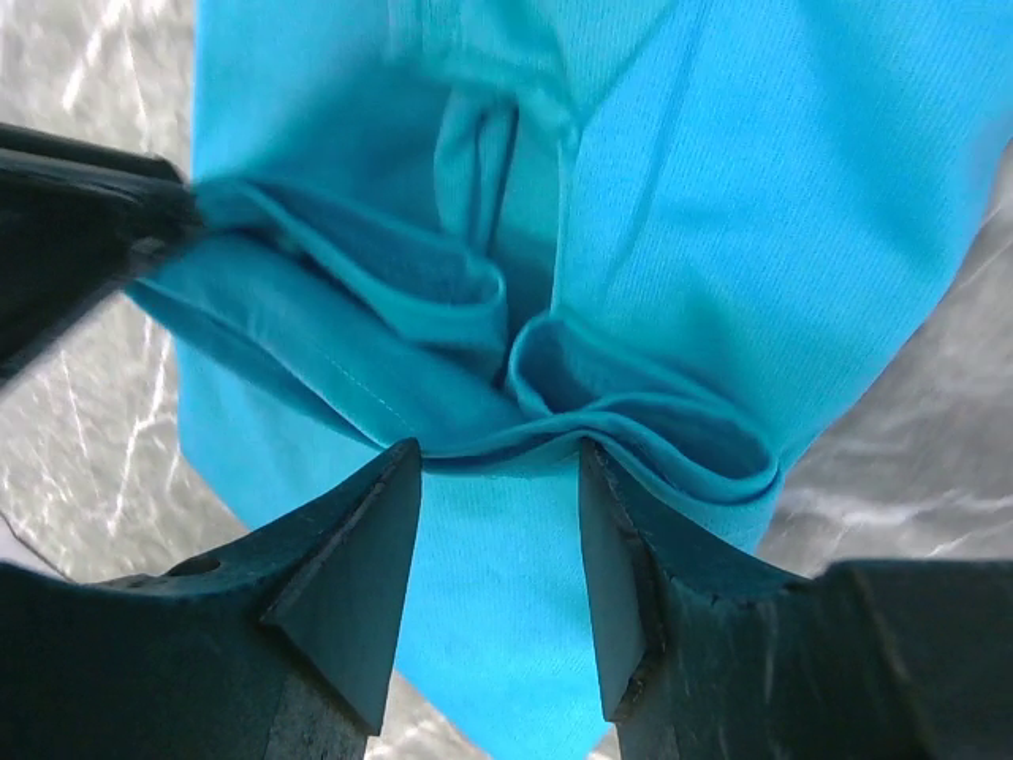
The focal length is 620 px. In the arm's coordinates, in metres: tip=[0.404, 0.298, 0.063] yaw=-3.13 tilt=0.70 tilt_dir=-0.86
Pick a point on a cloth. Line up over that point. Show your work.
Cloth: pixel (656, 228)
Going straight down, the gripper lands at: (502, 449)
Gap right in the picture ≈ 0.028 m
Gap up in the picture ≈ 0.053 m
Picture right, in the arm's axes = (cos(yaw), sin(yaw)) = (cos(-3.13), sin(-3.13)) = (-1.000, -0.012)
Picture up, in the arm's axes = (-sin(yaw), cos(yaw)) = (0.012, -1.000)
Move = gap right * picture right + gap up * picture up = 0.028 * (-1.000, -0.012) + 0.053 * (0.012, -1.000) = (-0.027, -0.053) m
Target = tip + move = (0.404, 0.298) + (-0.027, -0.053) = (0.377, 0.245) m
Length of the move = sqrt((-0.027)^2 + (-0.053)^2) = 0.059 m
Lined up already (within 0.02 m)? 0.059 >= 0.02, so no
